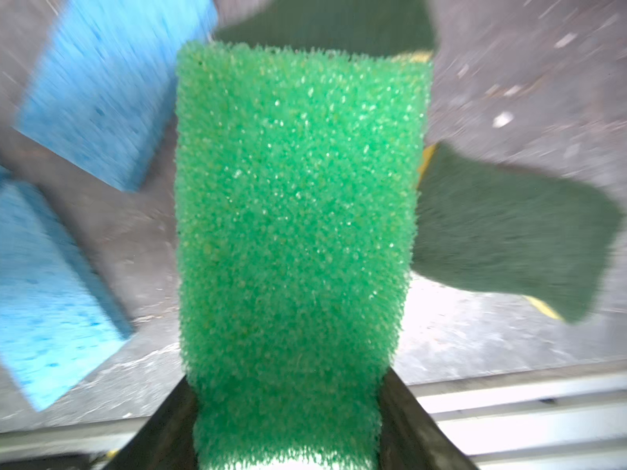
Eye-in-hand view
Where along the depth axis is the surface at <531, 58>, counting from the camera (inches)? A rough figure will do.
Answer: 7
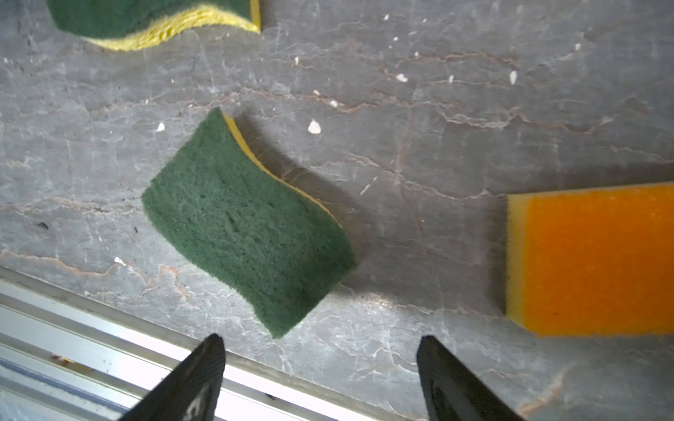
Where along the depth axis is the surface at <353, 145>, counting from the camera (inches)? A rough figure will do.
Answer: 6
